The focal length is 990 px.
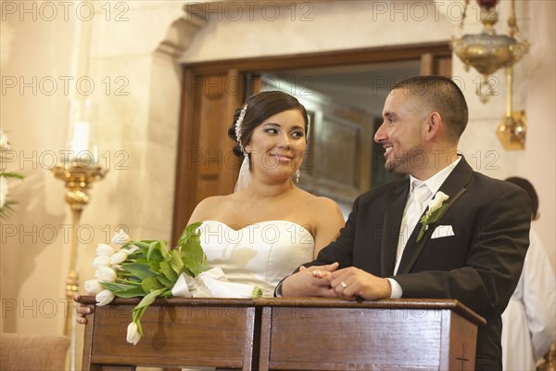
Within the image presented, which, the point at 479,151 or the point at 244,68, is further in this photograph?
the point at 244,68

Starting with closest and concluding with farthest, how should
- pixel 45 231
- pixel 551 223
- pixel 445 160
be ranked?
pixel 445 160
pixel 551 223
pixel 45 231

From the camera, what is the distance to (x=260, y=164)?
15.6 feet

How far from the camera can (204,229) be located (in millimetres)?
4859

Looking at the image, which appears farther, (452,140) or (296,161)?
(296,161)

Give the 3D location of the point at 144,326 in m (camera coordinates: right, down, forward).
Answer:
(-0.44, 0.46, 3.22)

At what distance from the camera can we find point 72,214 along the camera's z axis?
7520mm

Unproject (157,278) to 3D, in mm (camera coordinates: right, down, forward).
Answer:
(-402, 312, 3311)

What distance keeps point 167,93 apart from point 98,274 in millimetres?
5052

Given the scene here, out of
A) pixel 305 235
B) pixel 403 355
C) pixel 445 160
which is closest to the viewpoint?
pixel 403 355

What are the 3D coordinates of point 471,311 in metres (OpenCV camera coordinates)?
(0.57, 0.37, 2.91)

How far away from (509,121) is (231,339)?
400 cm

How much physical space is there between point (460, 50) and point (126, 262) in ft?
10.7

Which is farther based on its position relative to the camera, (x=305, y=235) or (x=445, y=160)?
(x=305, y=235)

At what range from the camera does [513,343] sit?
18.2 ft

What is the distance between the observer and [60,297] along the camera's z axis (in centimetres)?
809

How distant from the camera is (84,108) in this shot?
768 cm

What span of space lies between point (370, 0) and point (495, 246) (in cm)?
472

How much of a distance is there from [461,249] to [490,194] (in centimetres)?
22

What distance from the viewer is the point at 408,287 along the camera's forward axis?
3.03 metres

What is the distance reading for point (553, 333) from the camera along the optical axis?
558 cm

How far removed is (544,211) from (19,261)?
403cm

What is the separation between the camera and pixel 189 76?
849 centimetres
